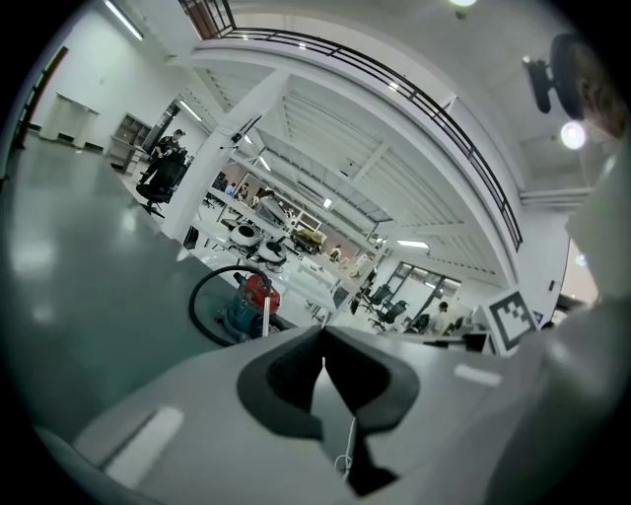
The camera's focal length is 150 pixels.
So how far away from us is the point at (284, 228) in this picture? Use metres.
1.88 metres
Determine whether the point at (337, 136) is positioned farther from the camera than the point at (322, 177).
yep
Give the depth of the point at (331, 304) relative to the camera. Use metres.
1.66 metres
